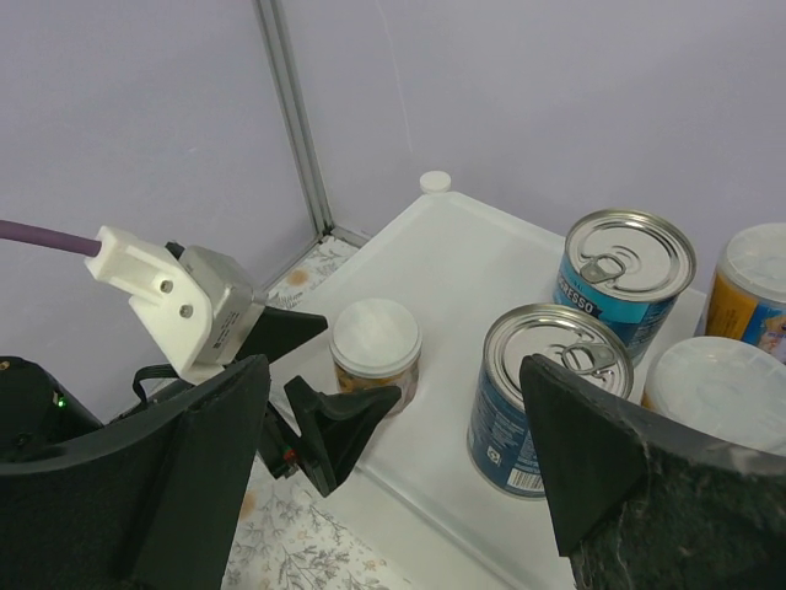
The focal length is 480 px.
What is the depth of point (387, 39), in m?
0.620
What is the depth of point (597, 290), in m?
0.317
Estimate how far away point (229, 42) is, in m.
0.677
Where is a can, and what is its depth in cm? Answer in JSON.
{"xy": [629, 263], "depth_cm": 32.9}
